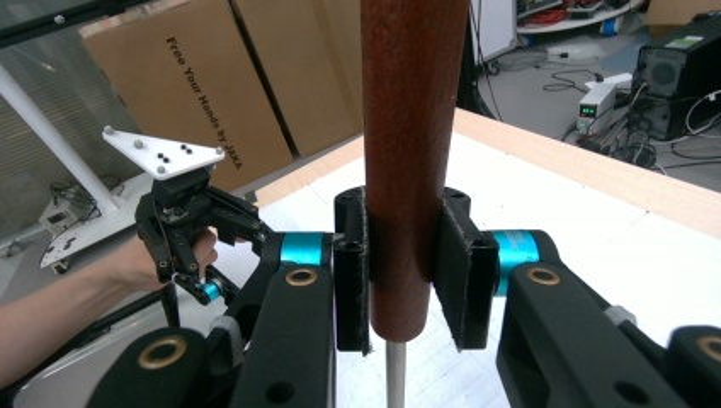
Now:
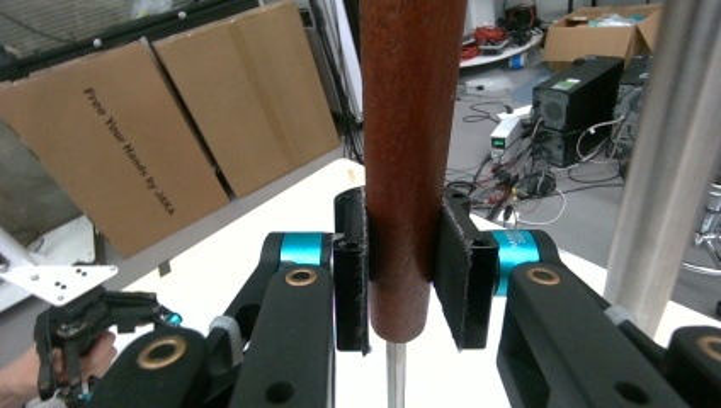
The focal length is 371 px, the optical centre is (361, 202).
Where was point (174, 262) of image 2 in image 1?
[261, 192]
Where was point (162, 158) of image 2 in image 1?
[233, 112]
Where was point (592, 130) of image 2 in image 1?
[712, 96]
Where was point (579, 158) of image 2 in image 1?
[686, 131]
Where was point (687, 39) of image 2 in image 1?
out of view
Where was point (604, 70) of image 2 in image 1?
out of view
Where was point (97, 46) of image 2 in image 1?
out of view
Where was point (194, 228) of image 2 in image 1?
[259, 184]
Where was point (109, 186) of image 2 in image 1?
[184, 136]
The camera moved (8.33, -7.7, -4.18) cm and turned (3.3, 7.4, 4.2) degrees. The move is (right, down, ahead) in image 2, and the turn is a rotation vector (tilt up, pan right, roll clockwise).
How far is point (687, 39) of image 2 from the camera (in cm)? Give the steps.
In image 1: out of view, so can't triangulate
Depth ≈ 8.1 cm
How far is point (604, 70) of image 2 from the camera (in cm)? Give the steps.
In image 1: out of view, so can't triangulate
Depth ≈ 153.0 cm
